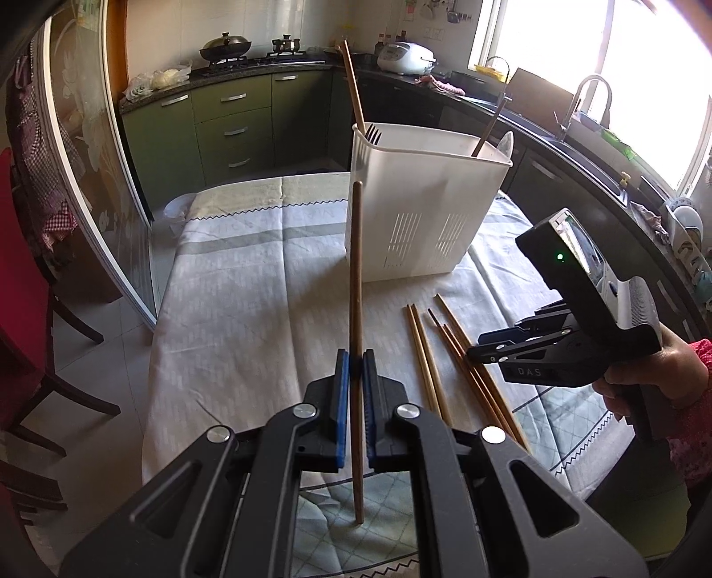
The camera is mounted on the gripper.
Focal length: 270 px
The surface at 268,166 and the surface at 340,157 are 49 centimeters apart.
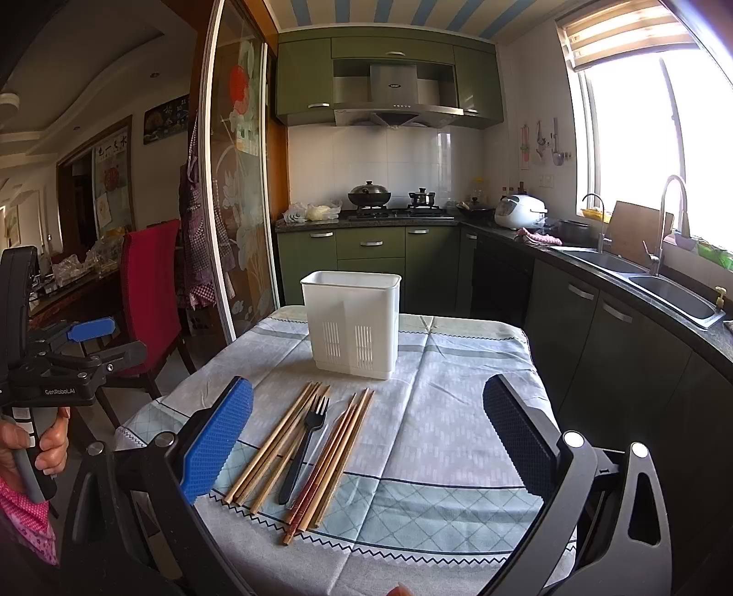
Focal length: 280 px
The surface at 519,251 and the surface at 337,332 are 107 centimeters apart.
